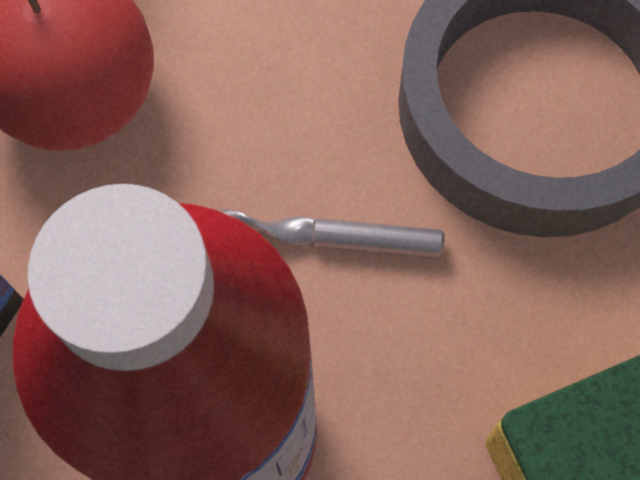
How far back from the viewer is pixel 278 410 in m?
0.213

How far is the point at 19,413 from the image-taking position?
32.8cm

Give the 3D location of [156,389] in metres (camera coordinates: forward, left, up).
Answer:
(0.192, 0.030, -0.028)

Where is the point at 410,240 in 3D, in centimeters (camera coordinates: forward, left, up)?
(33.7, -2.9, 0.0)

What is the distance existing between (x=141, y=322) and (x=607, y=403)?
0.162 m

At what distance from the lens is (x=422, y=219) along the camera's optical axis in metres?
0.350

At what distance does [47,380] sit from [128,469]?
24 mm

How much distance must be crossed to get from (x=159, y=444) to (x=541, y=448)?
0.125 meters

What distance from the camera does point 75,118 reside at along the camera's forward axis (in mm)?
322

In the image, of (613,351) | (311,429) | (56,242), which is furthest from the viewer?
(613,351)

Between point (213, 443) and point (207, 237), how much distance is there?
1.60 inches

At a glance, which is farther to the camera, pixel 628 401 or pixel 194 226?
pixel 628 401

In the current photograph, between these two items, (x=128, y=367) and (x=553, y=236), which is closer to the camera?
(x=128, y=367)

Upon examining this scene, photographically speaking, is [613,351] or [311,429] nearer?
[311,429]

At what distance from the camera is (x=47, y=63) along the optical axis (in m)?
0.312

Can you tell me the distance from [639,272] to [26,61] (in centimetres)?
20.5

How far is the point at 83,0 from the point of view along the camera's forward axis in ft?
1.044

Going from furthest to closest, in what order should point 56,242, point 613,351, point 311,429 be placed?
1. point 613,351
2. point 311,429
3. point 56,242

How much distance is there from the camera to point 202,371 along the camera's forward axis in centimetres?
19.5

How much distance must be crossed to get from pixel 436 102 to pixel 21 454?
17.2 cm

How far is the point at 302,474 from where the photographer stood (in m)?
0.305

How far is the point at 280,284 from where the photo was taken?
8.60 inches

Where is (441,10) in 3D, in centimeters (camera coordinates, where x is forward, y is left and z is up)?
(35.0, -4.1, 7.7)
